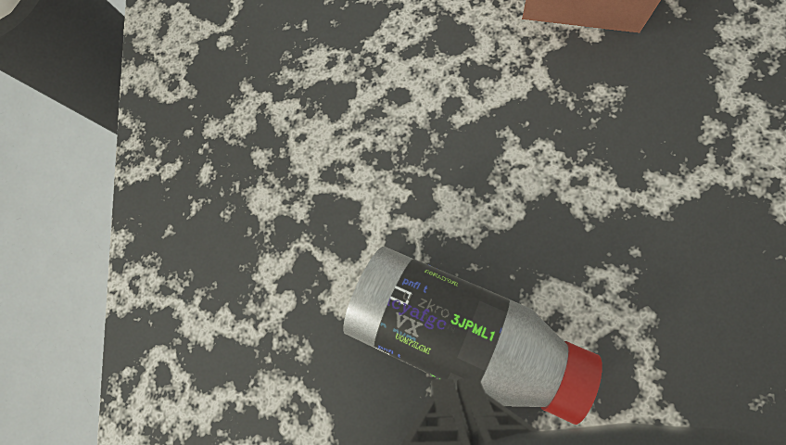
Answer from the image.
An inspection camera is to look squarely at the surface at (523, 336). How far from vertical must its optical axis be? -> 23°
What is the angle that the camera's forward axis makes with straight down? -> 15°
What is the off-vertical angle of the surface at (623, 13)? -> 0°
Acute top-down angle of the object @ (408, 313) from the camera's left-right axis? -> 24°
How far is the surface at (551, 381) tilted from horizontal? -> 25°
